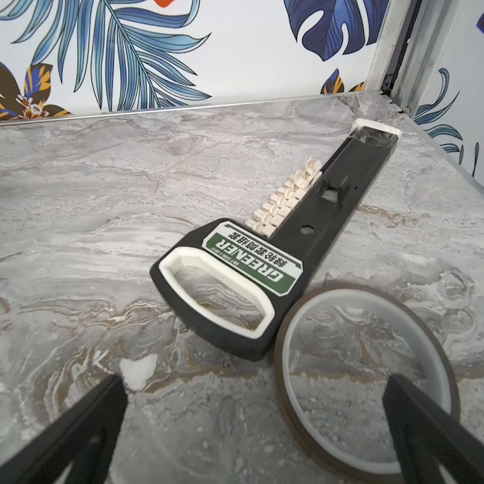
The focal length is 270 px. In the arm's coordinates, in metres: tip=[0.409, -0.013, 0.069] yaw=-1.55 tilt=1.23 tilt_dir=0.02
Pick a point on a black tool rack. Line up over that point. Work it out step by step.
Black tool rack: pixel (259, 271)
Going straight down, the gripper lands at: (262, 431)
Error right in the image ≈ -0.002 m
Error up in the image ≈ 0.081 m
Image right, in the arm's axes = (cos(yaw), sin(yaw)) = (cos(-1.55), sin(-1.55)) = (0.021, -1.000)
Image up, in the arm's axes = (-sin(yaw), cos(yaw)) = (1.000, 0.021)
Move = error right * image right + error up * image up = -0.002 * (0.021, -1.000) + 0.081 * (1.000, 0.021) = (0.081, 0.004) m
Target = tip + move = (0.409, -0.013) + (0.081, 0.004) = (0.490, -0.009) m
Distance to move = sqrt(0.081^2 + 0.004^2) = 0.081 m
Already lined up (within 0.02 m)? 0.081 >= 0.02, so no
